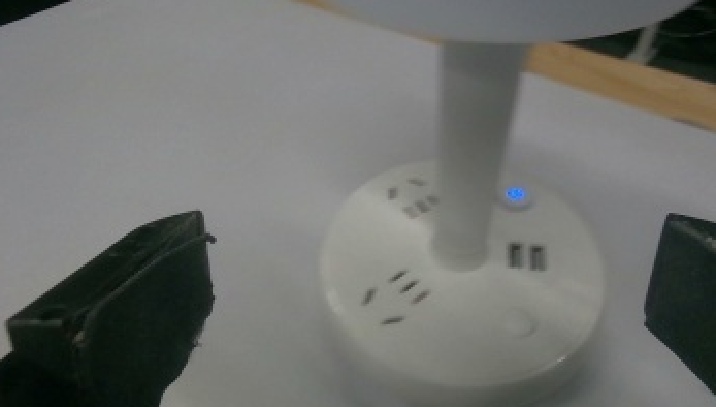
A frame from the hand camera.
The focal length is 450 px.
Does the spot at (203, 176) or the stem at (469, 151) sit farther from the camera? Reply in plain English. Seen from the camera, of the spot at (203, 176) and the stem at (469, 151) the further one is the spot at (203, 176).
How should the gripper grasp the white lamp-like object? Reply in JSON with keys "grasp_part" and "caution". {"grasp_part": "the upright column", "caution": "grip gently, keep it upright and avoid the sockets"}
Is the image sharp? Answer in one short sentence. No, it is somewhat blurry and grainy.
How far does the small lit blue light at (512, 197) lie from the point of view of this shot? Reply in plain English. The camera is separated from the small lit blue light at (512, 197) by 0.198 m.
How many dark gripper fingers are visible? Two
